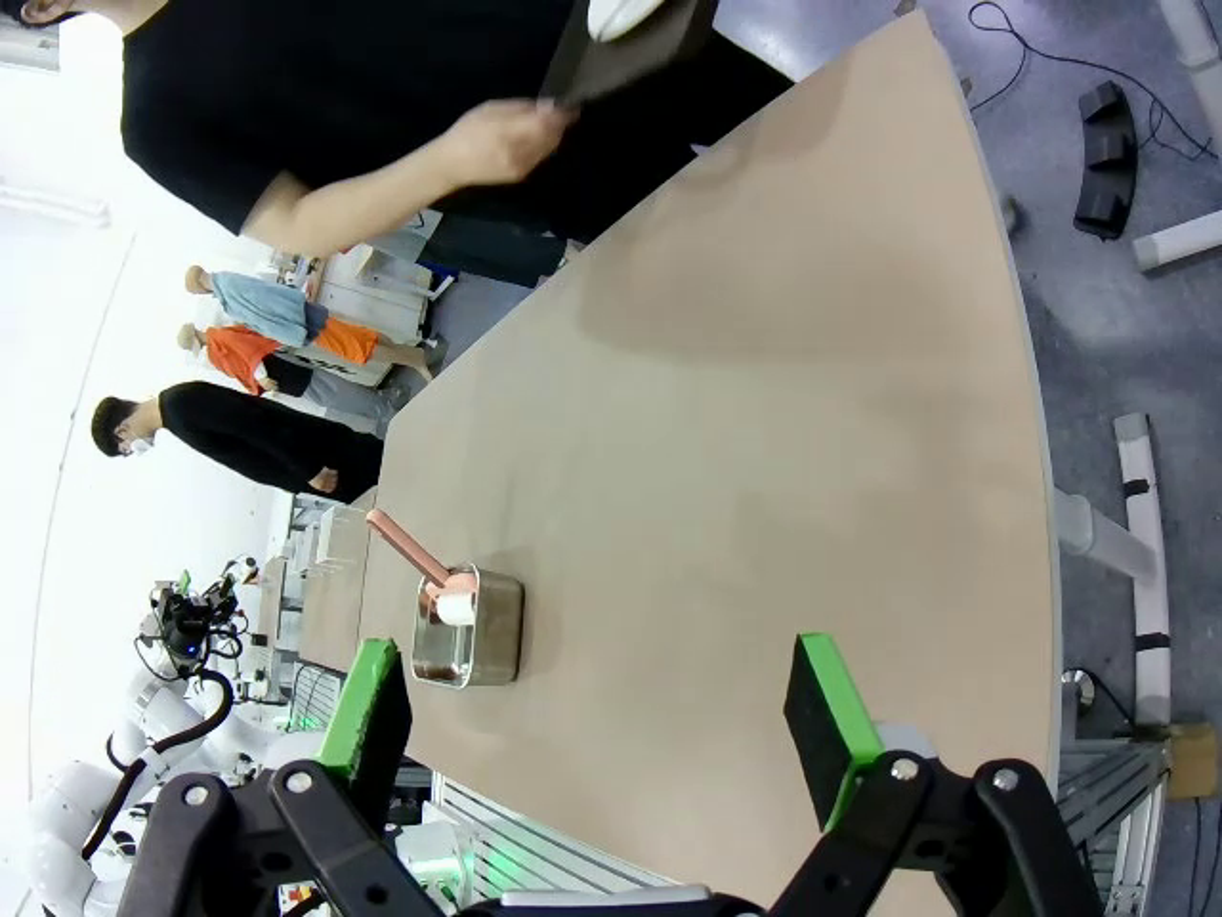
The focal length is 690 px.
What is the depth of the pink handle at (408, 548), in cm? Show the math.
Actual size ≈ 10.6 cm
Opposite edges: (369, 512), (444, 580)
Size in pixels = √((444 - 369)² + (580 - 512)²) = 101 px
Depth = focal length × actual size / size in pixels = 690 × 10.6 / 101 = 72.4 cm
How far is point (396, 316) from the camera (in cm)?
457.4
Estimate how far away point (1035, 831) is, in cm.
7.4
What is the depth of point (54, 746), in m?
3.533
